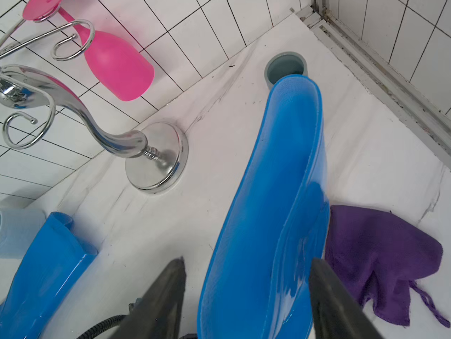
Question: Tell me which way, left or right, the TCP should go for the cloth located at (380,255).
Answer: right

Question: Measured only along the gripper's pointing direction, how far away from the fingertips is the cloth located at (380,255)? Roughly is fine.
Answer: approx. 15 cm

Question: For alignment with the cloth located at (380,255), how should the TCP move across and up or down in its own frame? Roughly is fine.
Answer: 16 cm right and 18 cm down

